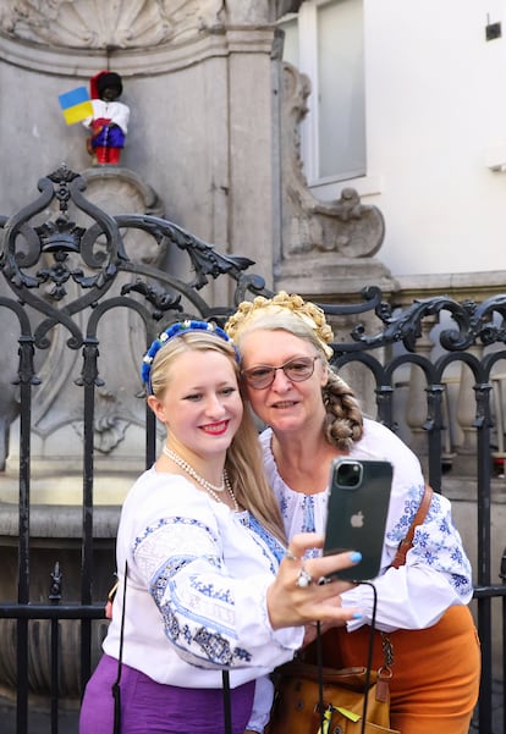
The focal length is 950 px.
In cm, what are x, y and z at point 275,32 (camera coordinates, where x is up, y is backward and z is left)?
(175, -498, -12)

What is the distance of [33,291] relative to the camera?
4996 millimetres

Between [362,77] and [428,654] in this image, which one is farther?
[362,77]

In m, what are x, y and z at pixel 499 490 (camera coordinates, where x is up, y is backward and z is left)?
(-0.58, -4.47, -1.16)

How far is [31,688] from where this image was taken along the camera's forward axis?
3.68 meters

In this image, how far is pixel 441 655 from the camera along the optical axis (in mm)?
1866

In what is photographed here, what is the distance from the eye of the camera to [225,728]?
5.25 feet

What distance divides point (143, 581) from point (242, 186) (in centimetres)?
370

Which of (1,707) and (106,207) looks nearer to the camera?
(1,707)

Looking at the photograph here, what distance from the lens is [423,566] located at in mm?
1796

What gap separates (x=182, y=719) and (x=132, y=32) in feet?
14.4

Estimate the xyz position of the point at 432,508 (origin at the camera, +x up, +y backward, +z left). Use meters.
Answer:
(-0.28, -1.87, -0.35)

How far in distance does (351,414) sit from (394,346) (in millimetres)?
4138

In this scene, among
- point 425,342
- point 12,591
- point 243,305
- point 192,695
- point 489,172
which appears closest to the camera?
point 192,695

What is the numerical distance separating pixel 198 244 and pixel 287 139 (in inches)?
98.4

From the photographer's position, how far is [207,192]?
200 inches

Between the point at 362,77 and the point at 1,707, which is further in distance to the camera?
the point at 362,77

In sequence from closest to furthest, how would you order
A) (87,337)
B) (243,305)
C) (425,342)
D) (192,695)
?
(192,695)
(243,305)
(87,337)
(425,342)

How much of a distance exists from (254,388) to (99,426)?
286 centimetres

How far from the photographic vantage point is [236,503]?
172 cm

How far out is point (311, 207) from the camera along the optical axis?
5.13 meters

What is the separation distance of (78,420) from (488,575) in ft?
7.67

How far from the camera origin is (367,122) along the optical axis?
732 centimetres
